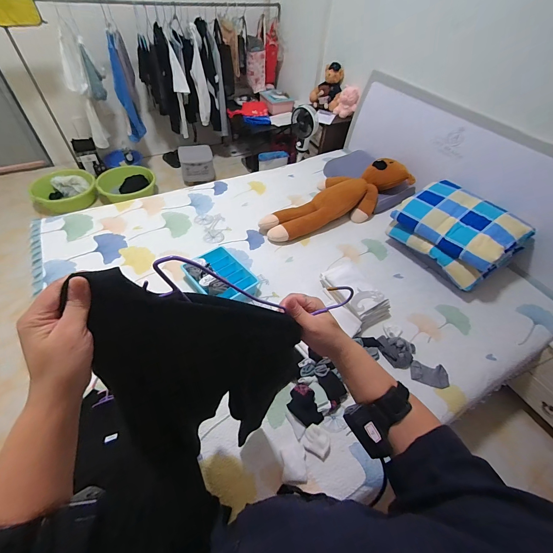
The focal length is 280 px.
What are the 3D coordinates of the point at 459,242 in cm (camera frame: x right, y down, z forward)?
(81.7, -15.3, 124.7)

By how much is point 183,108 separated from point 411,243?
6.871ft

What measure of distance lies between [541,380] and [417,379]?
749mm

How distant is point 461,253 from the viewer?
1.248m

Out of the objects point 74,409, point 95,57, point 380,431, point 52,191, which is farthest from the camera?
point 52,191

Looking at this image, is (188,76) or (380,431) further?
(188,76)

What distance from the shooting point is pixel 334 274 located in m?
1.246

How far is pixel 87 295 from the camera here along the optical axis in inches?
11.07

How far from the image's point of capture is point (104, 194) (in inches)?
88.08

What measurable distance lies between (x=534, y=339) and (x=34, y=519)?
167.6 cm

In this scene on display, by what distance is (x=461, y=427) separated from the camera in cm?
170.0

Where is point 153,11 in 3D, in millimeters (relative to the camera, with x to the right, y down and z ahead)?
(-886, -1906, 2006)

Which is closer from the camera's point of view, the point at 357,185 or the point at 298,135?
the point at 357,185

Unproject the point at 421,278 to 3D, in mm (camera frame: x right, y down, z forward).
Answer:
(741, 10, 1423)

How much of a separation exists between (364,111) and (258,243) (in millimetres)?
1327

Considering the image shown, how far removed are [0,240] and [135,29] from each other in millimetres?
1769

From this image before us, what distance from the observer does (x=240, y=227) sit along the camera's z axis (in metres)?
1.601

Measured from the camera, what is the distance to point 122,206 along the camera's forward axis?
159.4cm

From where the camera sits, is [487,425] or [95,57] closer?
[487,425]

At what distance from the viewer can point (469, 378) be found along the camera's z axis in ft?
3.661

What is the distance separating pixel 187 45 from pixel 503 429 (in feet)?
10.800

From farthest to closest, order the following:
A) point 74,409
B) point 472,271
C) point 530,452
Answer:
point 530,452
point 472,271
point 74,409

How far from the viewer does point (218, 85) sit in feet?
7.538
